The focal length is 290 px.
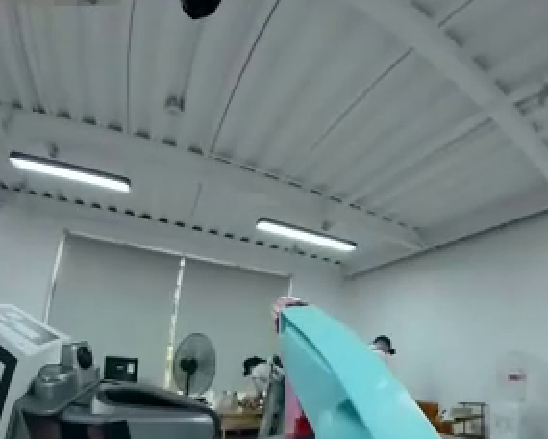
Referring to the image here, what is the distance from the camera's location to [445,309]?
289.6 cm

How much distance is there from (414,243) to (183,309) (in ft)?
10.838

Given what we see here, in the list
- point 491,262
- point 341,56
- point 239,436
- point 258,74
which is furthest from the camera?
point 239,436

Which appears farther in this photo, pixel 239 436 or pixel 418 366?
pixel 239 436

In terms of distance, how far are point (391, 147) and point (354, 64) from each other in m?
0.814

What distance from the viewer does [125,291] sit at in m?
4.054

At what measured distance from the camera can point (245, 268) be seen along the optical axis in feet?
15.203

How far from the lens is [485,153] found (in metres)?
1.958

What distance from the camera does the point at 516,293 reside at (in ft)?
7.006

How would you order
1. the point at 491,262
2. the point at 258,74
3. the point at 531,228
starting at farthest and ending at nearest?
the point at 491,262
the point at 531,228
the point at 258,74

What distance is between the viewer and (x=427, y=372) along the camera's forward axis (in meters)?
2.803

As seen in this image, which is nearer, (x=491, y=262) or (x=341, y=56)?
(x=341, y=56)

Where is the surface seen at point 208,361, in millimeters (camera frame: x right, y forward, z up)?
(-854, 3319, -1620)

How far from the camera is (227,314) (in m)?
4.326

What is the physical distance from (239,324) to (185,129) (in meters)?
2.911

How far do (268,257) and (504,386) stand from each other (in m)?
3.695

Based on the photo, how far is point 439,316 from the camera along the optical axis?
2936mm

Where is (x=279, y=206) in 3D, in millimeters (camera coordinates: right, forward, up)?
(63, 3488, 145)

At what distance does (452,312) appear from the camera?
9.123 ft

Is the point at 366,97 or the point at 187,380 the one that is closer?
the point at 366,97

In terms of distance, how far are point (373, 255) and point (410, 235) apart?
1044 mm

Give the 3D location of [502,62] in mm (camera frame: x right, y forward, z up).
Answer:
(1211, 1304, 1004)

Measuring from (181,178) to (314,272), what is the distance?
2.621 metres
